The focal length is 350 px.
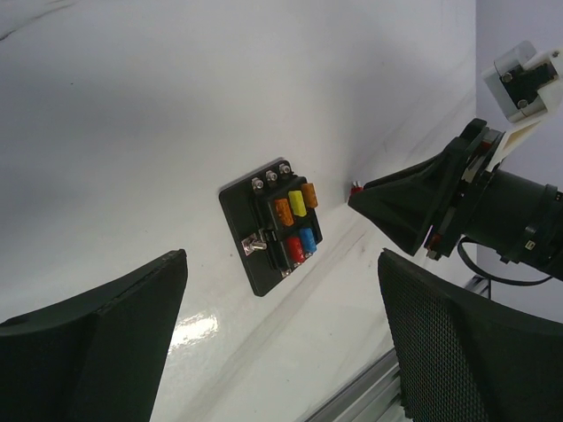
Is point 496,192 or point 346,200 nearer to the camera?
point 496,192

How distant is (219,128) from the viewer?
23.0 centimetres

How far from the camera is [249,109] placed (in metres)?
0.248

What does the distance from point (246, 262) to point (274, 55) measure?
6.19 inches

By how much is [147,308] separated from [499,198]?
239mm

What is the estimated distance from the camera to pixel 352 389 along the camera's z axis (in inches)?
14.07

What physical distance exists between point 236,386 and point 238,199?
13.4cm

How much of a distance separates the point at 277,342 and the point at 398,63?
338mm

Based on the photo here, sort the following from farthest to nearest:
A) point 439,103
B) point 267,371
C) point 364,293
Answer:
point 439,103 > point 364,293 > point 267,371

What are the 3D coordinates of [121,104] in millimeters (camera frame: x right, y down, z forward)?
(-86, -57, 185)

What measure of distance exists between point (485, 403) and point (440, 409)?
0.076ft

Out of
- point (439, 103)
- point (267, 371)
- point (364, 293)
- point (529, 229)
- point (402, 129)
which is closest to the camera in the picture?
point (529, 229)

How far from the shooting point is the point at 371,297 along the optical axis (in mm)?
377

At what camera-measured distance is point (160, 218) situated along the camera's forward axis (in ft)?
0.663

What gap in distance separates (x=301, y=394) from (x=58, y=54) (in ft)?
0.972

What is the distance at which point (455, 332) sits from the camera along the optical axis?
81mm

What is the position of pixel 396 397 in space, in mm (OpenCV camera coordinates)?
(146, 236, 434)

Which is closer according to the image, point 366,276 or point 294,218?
point 294,218

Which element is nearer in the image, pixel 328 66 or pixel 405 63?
pixel 328 66

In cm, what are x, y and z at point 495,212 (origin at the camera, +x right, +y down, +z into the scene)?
(15.0, 0.1, 24.2)

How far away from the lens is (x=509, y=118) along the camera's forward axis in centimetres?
21.9

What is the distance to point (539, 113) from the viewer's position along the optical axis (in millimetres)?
212

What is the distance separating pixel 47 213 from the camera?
162mm
